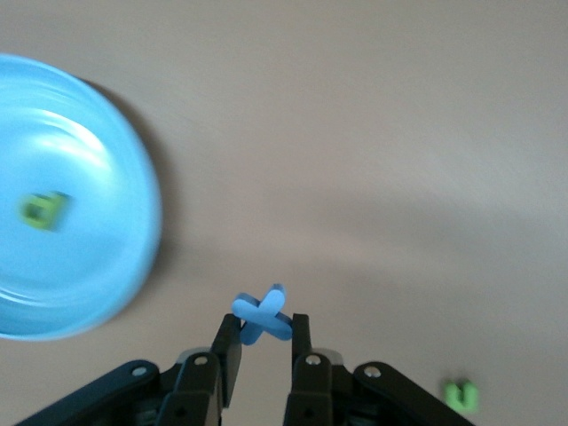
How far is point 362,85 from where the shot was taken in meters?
0.254

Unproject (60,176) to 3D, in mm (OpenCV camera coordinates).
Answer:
(-170, -31, 257)

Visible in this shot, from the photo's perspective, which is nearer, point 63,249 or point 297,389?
point 297,389

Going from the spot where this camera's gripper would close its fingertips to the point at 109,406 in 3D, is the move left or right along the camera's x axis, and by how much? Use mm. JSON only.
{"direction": "left", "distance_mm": 39}

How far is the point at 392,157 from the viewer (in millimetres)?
262

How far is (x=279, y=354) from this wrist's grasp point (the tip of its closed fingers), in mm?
132

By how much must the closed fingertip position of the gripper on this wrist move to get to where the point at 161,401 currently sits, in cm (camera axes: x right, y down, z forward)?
(-2.9, -0.5, -5.9)

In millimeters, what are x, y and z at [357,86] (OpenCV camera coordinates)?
(52, -96, 254)

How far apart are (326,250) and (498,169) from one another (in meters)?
0.147

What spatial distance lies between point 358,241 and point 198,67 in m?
0.178

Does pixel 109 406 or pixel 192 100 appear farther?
pixel 192 100

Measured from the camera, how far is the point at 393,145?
0.260 meters

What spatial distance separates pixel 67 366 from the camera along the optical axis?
285 mm

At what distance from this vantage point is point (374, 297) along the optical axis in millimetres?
279

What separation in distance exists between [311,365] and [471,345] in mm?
233

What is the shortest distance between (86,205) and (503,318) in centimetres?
34.6

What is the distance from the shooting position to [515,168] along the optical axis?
264 mm

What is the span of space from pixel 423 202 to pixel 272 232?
121mm

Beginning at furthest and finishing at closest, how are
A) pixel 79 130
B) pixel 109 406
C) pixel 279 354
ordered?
1. pixel 279 354
2. pixel 79 130
3. pixel 109 406

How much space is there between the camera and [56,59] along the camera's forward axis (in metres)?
0.248

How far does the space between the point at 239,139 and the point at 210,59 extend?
61 mm

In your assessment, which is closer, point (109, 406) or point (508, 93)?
point (109, 406)

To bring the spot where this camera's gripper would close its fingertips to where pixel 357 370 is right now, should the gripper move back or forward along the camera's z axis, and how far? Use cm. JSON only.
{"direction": "back", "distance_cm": 5.2}

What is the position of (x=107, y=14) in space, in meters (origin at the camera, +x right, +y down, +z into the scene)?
(-0.128, -0.145, 0.244)

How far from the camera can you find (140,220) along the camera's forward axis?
25.8 cm

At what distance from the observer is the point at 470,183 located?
0.871 ft

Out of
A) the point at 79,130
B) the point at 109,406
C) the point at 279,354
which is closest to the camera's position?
the point at 109,406
